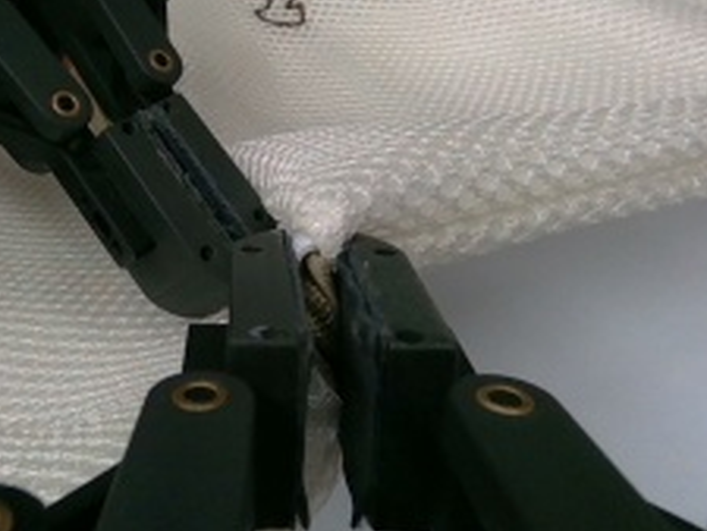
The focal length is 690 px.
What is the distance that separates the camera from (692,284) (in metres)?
0.203

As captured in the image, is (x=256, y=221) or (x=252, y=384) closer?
(x=252, y=384)

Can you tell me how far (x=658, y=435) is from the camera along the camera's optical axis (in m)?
0.180

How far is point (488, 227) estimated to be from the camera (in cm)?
12.5

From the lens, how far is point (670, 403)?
0.604 feet

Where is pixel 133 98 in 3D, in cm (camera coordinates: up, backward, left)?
(4.0, -15.7, 5.3)

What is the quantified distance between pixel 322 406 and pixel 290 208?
34 mm

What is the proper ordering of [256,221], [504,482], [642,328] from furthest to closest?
[642,328] > [256,221] > [504,482]

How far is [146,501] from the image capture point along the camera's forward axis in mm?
55

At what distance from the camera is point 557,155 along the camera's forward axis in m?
0.122

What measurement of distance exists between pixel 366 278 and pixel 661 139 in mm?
74

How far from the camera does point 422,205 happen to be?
111 mm

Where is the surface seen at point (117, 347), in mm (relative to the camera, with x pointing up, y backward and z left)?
(-17, -135, 48)

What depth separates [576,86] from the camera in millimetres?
202

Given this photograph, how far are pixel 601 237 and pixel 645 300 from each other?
22 mm

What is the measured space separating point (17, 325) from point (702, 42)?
0.193 meters

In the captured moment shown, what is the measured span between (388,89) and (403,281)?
0.443 ft

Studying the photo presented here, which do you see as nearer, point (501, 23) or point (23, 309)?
point (23, 309)

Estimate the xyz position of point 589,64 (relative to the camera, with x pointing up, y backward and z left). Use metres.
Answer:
(0.058, -0.204, -0.066)

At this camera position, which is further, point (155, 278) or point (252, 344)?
point (155, 278)

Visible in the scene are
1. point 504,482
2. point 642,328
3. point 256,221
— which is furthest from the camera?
point 642,328

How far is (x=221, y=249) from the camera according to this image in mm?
127

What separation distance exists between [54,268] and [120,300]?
0.021m
